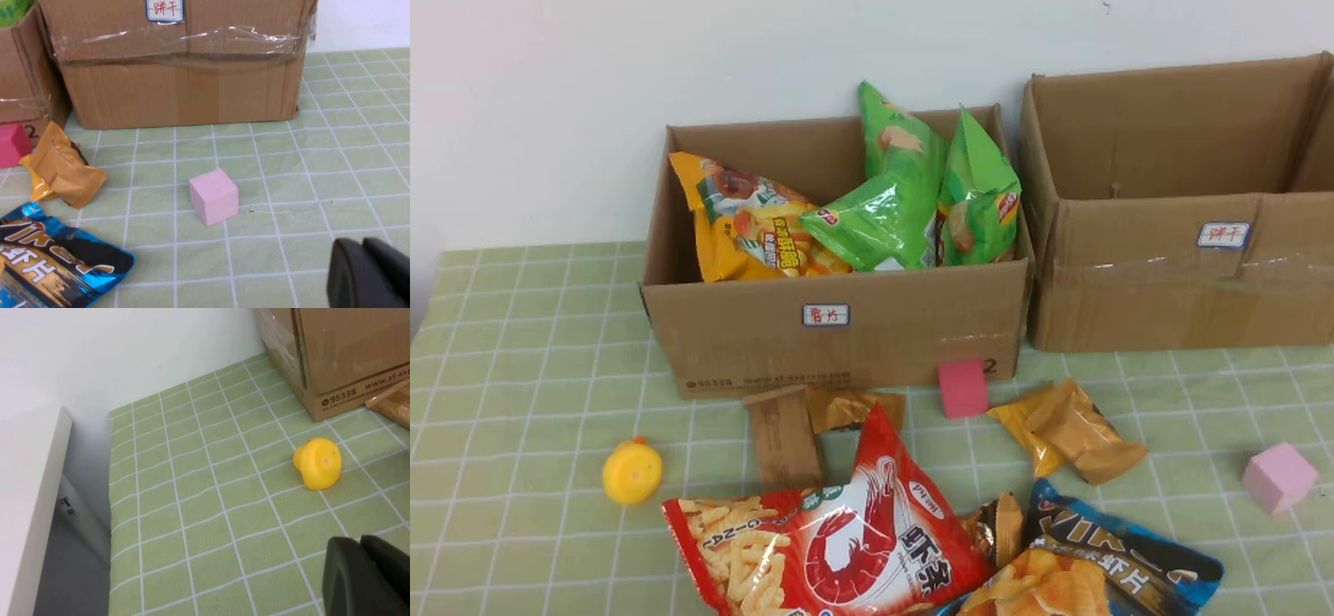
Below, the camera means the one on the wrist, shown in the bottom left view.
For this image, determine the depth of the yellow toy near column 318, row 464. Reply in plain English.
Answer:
0.365m, roughly.
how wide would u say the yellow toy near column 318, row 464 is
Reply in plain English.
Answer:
I'd say 0.042m.
